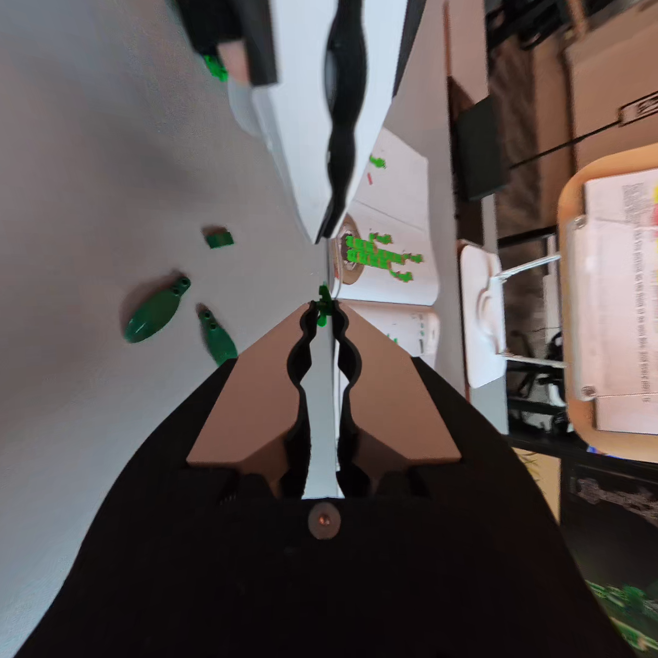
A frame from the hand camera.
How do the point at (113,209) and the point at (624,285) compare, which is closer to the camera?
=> The point at (113,209).
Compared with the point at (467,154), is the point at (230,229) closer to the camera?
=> Yes.
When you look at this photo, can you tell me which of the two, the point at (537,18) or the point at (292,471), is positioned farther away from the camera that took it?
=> The point at (537,18).
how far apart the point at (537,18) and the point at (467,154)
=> 256.5 cm.
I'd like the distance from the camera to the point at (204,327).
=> 17.4 cm.
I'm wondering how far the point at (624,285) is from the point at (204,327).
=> 42.7 cm.
